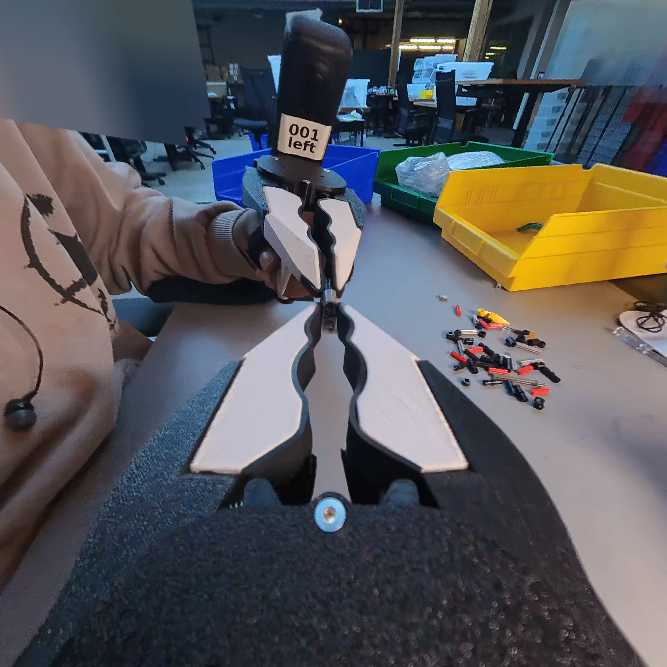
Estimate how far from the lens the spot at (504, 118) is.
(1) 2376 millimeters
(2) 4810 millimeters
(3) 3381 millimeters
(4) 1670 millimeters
(2) 4810 millimeters
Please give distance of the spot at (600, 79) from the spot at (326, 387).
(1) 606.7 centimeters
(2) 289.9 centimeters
(1) 606.7 centimeters
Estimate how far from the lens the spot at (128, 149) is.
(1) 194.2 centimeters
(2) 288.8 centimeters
(2) 288.8 centimeters
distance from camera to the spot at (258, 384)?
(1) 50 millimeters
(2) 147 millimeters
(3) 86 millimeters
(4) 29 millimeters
(3) 86 millimeters
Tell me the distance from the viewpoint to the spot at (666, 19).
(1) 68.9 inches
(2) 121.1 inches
(2) 121.1 inches
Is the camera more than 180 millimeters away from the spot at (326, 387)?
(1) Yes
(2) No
(1) Yes
